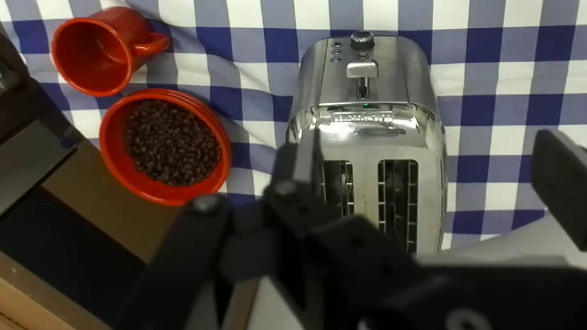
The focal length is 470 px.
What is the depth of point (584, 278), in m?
0.092
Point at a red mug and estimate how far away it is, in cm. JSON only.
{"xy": [91, 61], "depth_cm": 56.0}
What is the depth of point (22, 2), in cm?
57.3
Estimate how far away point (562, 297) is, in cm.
8.7
